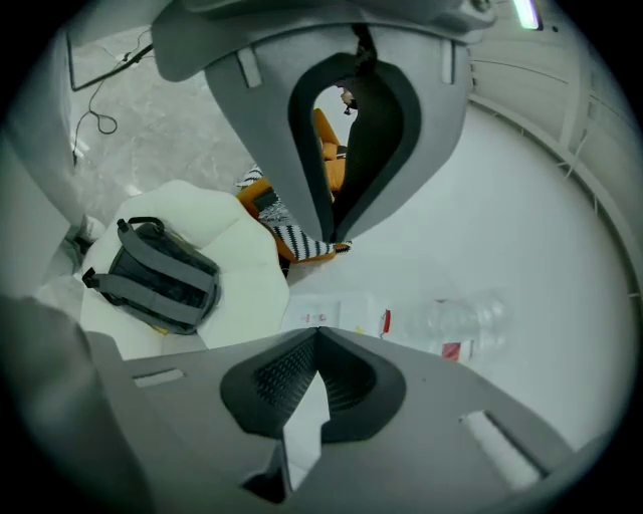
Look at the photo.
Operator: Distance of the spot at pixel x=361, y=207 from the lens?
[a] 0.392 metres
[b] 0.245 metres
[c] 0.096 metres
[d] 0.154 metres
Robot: c
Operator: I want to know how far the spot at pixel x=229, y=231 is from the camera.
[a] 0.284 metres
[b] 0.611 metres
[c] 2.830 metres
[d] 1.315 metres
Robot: b
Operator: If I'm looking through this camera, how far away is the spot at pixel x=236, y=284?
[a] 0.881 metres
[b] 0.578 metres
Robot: b
